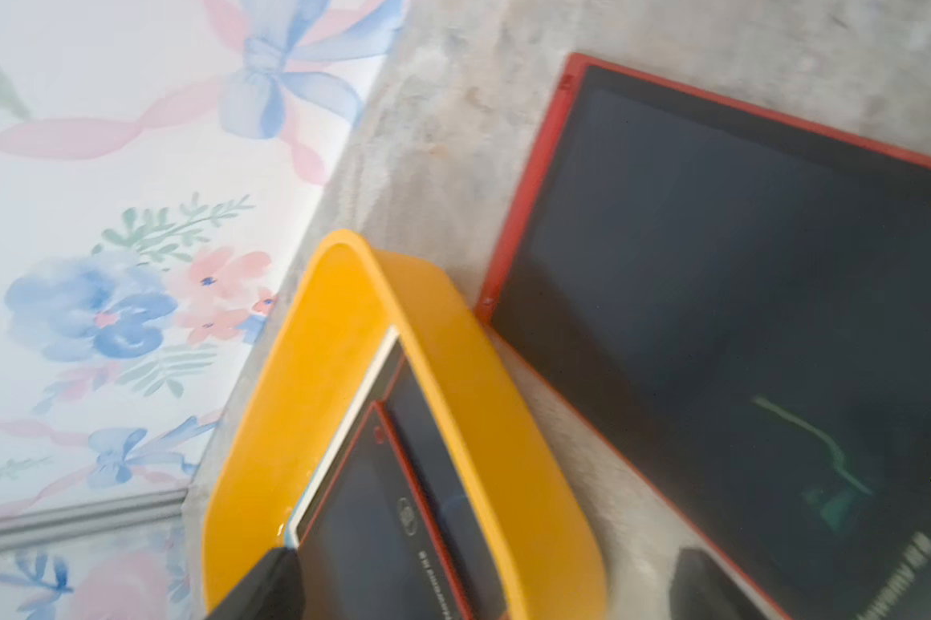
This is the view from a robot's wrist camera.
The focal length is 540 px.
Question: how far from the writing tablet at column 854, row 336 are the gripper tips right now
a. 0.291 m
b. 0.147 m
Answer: b. 0.147 m

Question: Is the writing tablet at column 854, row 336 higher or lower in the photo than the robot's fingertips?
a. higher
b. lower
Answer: a. higher

